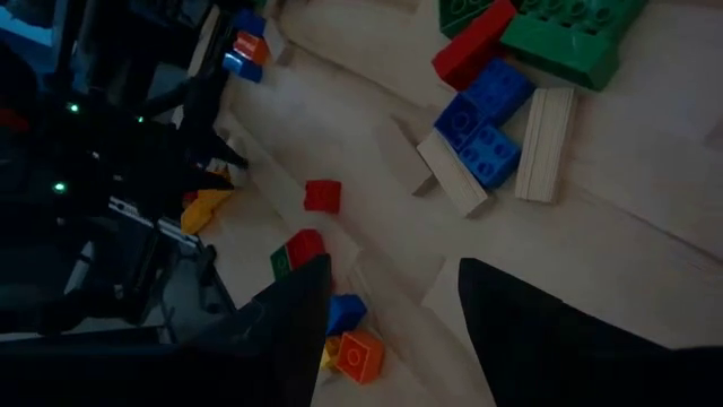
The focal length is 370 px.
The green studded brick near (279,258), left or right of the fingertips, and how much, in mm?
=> 103mm left, roughly.
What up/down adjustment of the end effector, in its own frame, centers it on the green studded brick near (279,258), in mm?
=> Move 135mm down.
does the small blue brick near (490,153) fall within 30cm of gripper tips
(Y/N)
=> Y
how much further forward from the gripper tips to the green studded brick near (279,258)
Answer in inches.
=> 10.0in.
